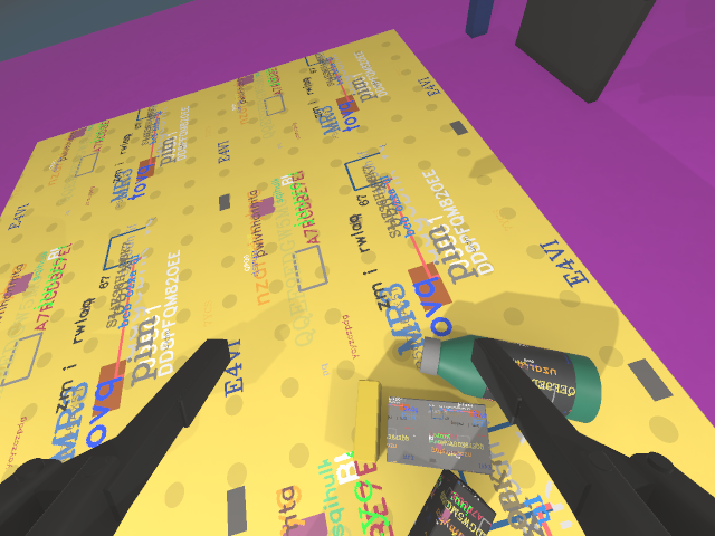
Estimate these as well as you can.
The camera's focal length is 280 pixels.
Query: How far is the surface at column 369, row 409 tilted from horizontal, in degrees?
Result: 0
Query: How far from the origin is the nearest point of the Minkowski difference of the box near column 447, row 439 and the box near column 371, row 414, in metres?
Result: 0.007
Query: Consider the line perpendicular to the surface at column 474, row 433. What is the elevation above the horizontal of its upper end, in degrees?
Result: 90
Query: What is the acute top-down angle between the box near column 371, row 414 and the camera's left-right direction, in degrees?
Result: 86
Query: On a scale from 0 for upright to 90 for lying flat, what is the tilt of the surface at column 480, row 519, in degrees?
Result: 90
